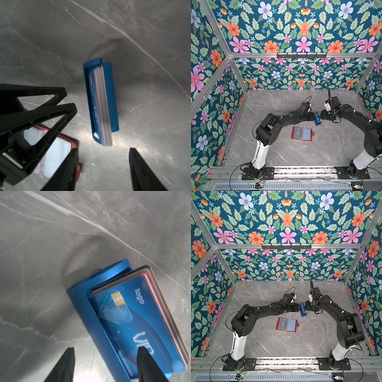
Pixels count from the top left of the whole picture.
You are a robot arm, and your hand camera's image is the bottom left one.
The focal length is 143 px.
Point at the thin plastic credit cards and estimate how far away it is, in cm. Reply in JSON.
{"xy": [134, 321], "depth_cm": 11.8}
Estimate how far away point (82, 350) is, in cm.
13.2
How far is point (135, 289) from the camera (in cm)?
11.1
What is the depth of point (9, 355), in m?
0.103
